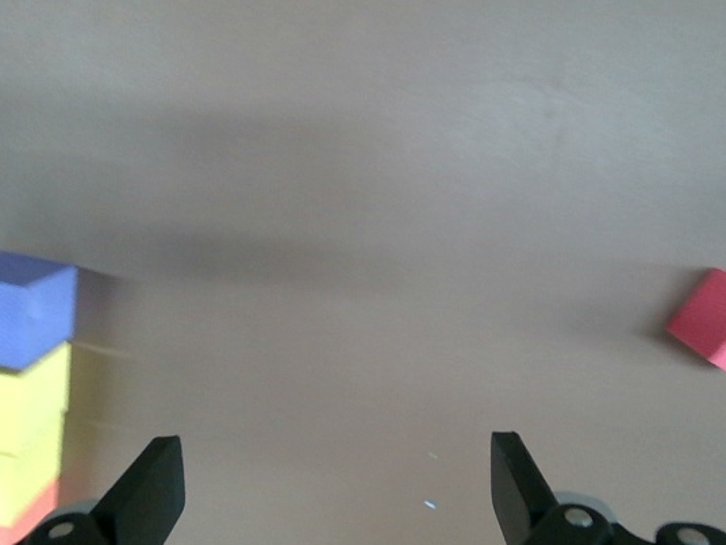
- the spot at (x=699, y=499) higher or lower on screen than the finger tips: lower
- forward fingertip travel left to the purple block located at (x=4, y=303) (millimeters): 183
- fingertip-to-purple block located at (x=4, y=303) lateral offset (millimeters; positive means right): -231
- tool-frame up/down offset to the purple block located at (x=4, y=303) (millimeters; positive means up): +5
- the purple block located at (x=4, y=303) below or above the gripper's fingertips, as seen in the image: above
